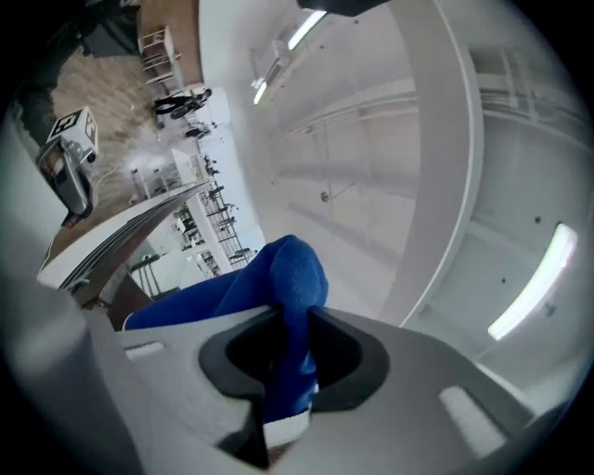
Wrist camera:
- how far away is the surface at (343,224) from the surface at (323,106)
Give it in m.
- 2.66 meters
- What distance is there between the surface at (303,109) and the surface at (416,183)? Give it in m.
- 2.99 meters
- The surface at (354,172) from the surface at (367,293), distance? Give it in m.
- 2.93 meters
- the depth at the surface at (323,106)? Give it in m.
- 2.21 meters
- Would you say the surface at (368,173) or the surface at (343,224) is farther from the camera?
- the surface at (343,224)
